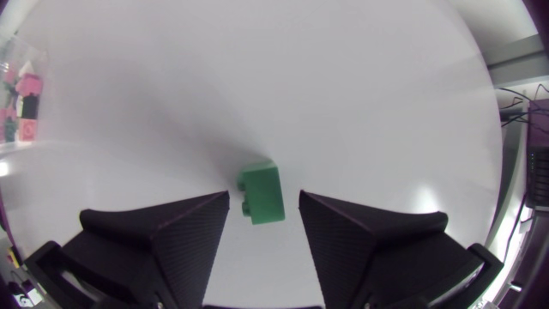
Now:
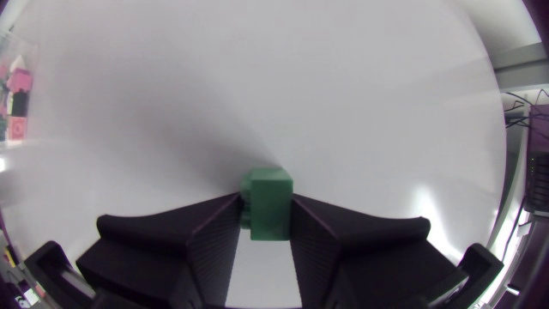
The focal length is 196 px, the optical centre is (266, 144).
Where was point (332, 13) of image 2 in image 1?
[318, 21]
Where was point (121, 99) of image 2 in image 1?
[131, 102]
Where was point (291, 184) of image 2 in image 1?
[278, 173]
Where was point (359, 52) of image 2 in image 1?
[344, 56]
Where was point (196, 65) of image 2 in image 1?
[197, 73]
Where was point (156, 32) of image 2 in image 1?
[161, 43]
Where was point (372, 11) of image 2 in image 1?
[357, 17]
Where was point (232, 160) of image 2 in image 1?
[230, 155]
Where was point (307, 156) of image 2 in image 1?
[296, 151]
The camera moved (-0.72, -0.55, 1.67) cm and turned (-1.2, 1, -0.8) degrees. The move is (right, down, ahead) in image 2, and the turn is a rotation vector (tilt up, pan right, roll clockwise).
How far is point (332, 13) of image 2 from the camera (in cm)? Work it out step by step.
Match in image 1: (318, 21)
Lens distortion: too large to triangulate
Estimated depth ≈ 11.6 cm
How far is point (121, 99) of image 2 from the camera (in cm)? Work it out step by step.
Match in image 1: (131, 102)
Lens distortion: too large to triangulate
Estimated depth ≈ 11.1 cm
